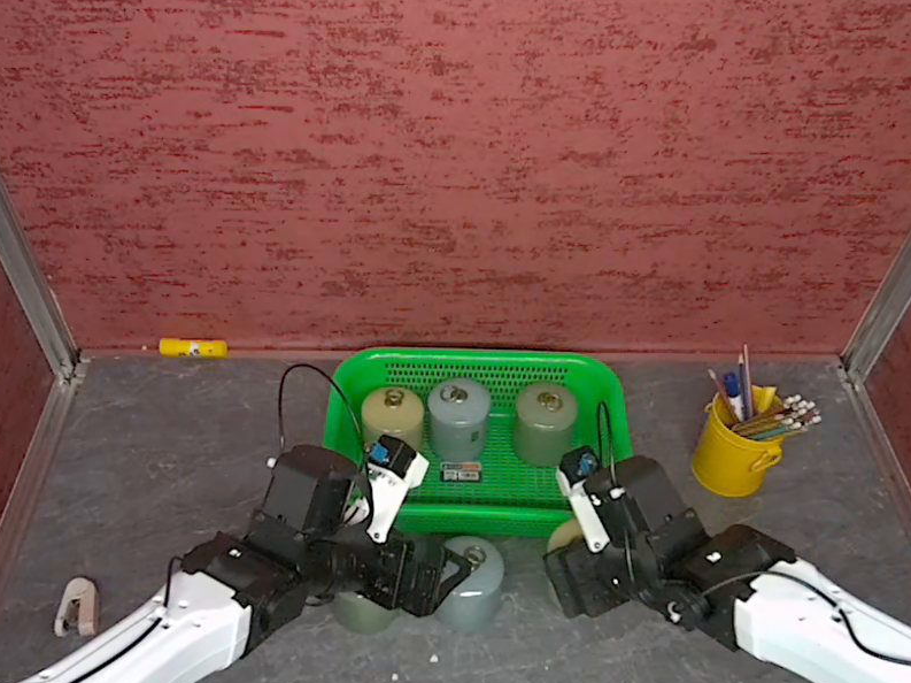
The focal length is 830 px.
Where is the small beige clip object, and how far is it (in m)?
(78, 597), 0.960 m
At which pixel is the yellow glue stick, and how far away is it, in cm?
(199, 347), 124.3 cm
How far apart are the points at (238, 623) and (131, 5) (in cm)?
67.8
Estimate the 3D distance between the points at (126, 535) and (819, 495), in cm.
89.1
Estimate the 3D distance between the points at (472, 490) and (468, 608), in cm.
19.1
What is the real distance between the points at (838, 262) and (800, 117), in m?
0.25
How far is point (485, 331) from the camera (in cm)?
124.6
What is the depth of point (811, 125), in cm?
98.1
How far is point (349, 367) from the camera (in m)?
1.09
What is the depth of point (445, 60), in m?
0.91
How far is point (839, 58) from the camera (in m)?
0.92
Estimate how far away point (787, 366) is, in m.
1.23
